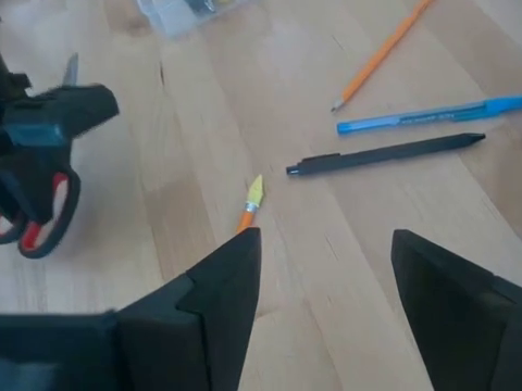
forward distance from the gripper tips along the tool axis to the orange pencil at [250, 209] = 14.6 cm
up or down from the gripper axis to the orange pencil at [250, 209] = down
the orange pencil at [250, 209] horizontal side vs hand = left
